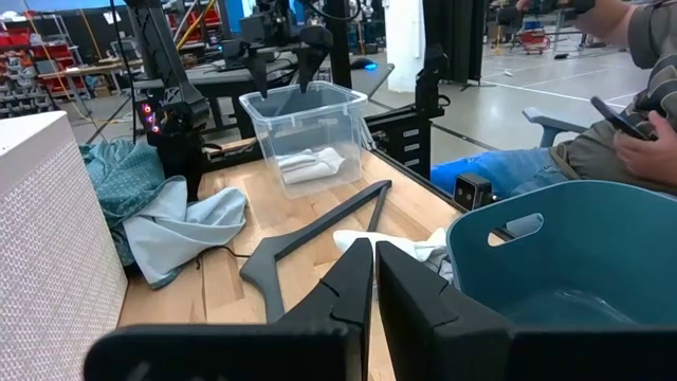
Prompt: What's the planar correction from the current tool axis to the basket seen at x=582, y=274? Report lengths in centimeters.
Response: 23.6 right; 14.1 down

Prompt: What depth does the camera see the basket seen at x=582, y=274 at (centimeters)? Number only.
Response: 34.7

